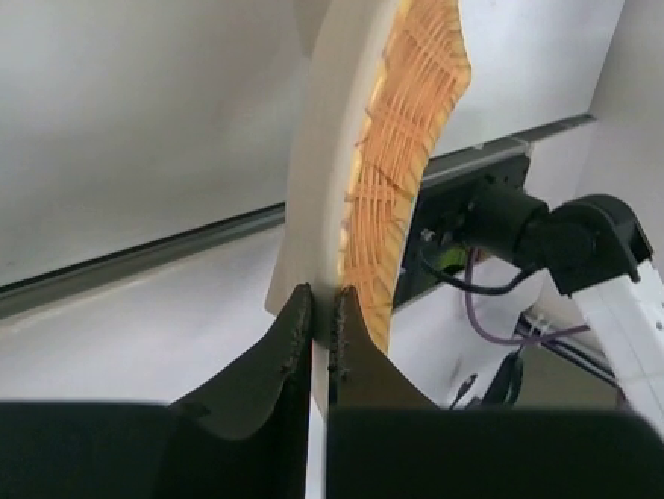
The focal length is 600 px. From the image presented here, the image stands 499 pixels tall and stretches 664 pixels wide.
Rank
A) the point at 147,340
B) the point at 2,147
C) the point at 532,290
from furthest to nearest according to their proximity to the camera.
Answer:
the point at 532,290, the point at 147,340, the point at 2,147

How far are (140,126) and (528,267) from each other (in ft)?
1.114

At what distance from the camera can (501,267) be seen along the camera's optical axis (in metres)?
0.664

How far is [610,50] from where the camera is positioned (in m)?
0.678

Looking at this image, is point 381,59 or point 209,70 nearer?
point 381,59

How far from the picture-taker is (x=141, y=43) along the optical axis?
0.808 feet

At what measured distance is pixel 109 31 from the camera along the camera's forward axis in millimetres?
234

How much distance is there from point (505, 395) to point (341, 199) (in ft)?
2.538

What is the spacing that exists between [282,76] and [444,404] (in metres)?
0.535

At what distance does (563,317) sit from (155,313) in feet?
2.203

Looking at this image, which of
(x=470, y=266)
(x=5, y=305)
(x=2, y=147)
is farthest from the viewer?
(x=470, y=266)

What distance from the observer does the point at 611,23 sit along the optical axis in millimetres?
637

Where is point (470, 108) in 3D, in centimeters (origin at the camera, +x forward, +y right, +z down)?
(48.1, 11.4, -11.6)

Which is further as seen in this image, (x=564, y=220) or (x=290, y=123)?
(x=564, y=220)

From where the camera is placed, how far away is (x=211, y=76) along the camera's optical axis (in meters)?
0.279

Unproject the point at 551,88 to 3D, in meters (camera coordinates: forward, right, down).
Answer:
(0.589, 0.222, -0.163)

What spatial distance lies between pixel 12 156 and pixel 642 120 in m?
0.677

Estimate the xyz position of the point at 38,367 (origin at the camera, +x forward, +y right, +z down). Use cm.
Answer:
(27.3, -13.2, 5.3)

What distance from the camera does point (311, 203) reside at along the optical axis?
5.47 inches

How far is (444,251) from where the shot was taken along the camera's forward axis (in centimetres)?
52.5

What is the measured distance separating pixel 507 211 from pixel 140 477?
49.4 cm

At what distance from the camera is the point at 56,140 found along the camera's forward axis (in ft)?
0.782

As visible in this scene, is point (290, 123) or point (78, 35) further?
point (290, 123)
